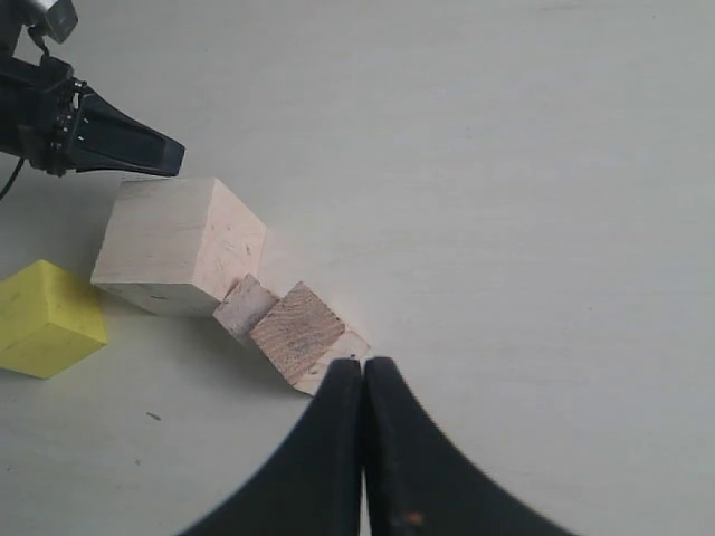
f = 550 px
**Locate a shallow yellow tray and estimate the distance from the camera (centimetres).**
There isn't a shallow yellow tray in this view.

**What is the distance between the camera and the mid cube at (298,334), in centimetres?**
The mid cube at (298,334) is at a depth of 34.2 centimeters.

**What's the distance to the spot at (217,142) from the camera position, in centimetres?**
Seen from the camera, the spot at (217,142) lies at a depth of 50.3 centimeters.

